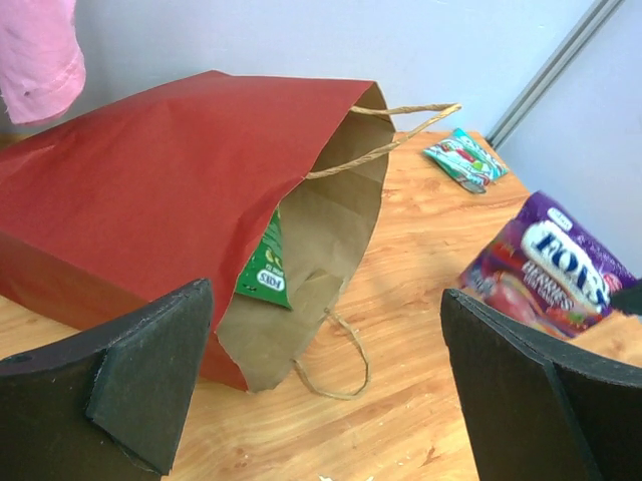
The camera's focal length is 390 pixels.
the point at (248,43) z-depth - 49 centimetres
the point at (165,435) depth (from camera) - 11 centimetres
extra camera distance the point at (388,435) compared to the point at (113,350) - 32 centimetres
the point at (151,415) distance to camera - 10 centimetres
